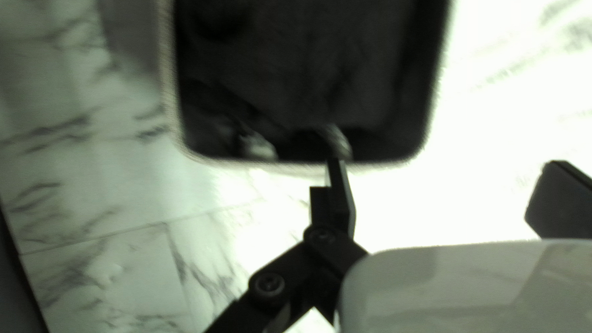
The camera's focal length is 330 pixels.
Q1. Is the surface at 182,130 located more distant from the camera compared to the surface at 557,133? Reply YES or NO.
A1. NO

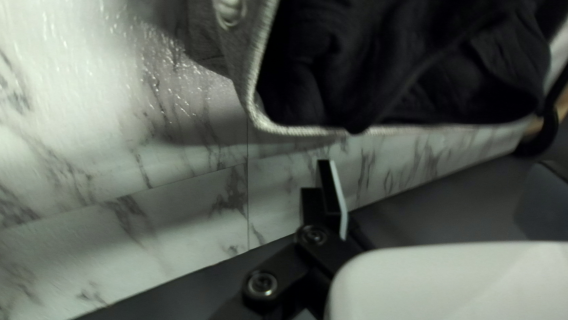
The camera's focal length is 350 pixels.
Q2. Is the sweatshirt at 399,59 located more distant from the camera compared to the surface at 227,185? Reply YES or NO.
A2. NO

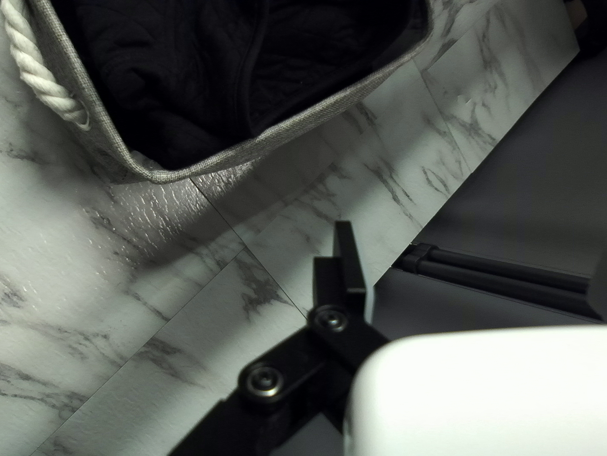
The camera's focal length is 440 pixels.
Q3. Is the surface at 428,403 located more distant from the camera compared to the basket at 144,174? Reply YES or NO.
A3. NO

